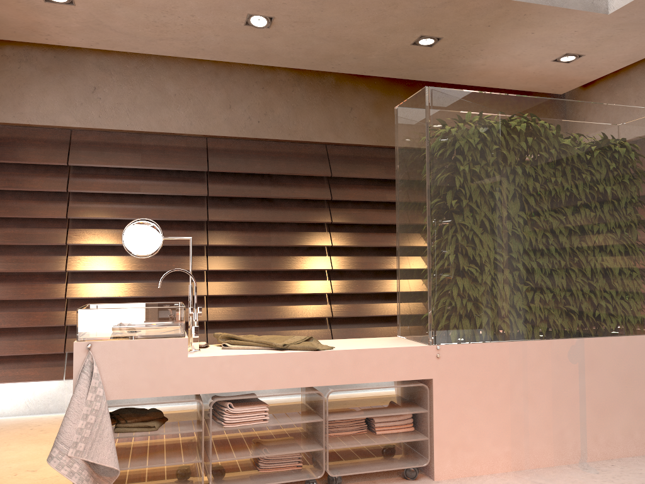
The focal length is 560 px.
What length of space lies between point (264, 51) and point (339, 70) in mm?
664

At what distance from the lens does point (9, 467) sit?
8.93 feet

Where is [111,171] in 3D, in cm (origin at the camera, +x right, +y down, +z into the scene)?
(-156, -52, 413)

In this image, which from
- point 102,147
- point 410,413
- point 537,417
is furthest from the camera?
point 102,147

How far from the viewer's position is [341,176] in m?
4.55

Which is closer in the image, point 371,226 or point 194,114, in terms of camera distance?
point 194,114

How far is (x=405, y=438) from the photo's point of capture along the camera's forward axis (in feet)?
8.26

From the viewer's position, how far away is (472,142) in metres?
2.66

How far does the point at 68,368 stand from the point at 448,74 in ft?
11.9

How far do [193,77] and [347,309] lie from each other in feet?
7.18

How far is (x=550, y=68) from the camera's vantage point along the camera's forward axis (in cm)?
433

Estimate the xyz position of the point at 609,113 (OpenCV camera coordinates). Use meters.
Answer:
(1.49, -0.66, 2.90)

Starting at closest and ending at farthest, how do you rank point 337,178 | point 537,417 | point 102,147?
point 537,417, point 102,147, point 337,178

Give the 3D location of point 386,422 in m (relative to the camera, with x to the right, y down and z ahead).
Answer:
(0.30, 0.84, 2.59)

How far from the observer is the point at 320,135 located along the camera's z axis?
459 centimetres

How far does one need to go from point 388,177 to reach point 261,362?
2668mm

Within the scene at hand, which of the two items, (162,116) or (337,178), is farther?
(337,178)

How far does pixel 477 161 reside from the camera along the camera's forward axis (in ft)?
8.74

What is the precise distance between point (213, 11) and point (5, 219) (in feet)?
6.81

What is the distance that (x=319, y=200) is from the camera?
459 cm

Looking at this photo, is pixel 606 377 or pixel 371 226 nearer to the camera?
pixel 606 377

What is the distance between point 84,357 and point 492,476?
1.87 metres

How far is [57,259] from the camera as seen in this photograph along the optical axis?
13.0 feet
